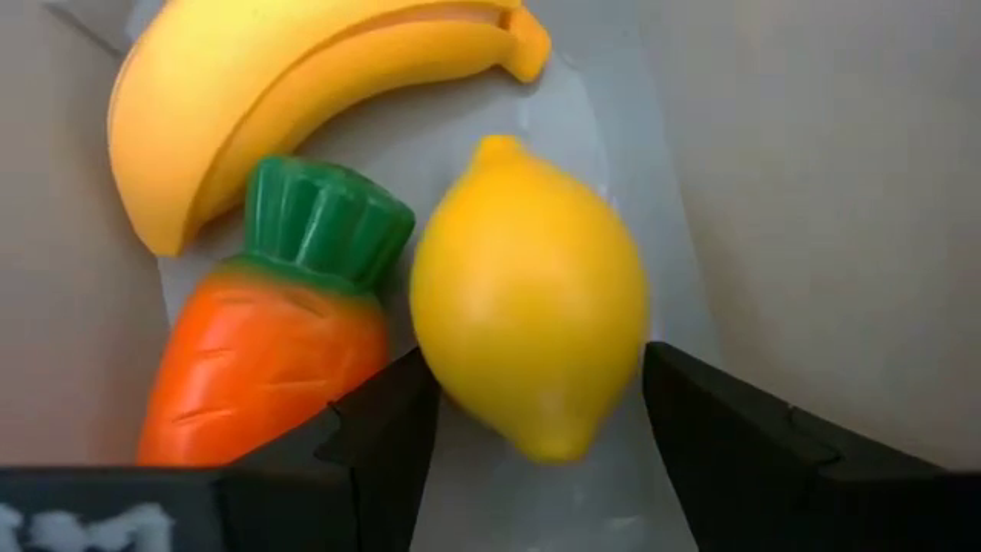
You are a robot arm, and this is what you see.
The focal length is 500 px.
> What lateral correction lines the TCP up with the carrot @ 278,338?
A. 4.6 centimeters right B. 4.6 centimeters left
B.
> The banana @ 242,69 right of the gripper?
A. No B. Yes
A.
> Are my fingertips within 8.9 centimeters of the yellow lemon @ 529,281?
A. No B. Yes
B.
